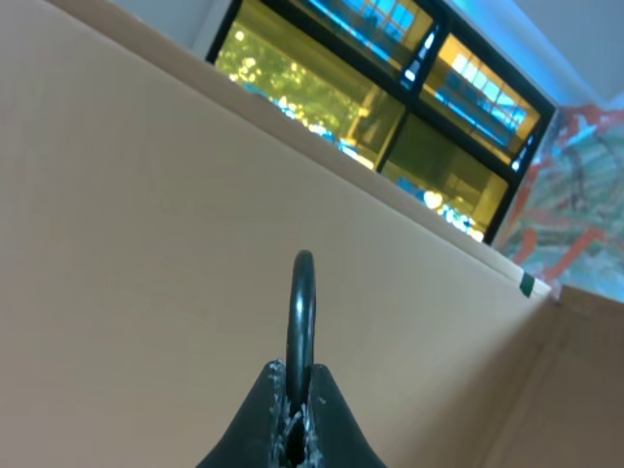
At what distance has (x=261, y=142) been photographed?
53.6cm

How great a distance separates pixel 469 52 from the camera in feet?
9.096

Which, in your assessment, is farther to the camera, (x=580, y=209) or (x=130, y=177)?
(x=580, y=209)

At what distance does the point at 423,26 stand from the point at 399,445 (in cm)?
256.0

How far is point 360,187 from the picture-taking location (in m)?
0.631

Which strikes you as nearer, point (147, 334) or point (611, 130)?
point (147, 334)

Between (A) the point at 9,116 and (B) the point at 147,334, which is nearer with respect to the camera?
(A) the point at 9,116

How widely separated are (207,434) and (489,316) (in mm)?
579

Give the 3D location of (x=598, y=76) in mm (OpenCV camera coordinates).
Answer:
(1741, -960, 2589)

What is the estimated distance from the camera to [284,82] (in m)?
2.403

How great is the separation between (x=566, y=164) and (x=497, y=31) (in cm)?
100.8

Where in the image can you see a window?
[404,117]

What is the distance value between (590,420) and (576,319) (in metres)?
0.201

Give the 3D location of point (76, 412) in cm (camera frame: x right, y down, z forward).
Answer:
(-28.0, 21.2, 48.7)

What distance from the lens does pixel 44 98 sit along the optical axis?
409mm

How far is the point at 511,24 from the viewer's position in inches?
96.20

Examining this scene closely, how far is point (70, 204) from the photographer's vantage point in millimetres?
438

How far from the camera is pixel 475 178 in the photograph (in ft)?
10.098
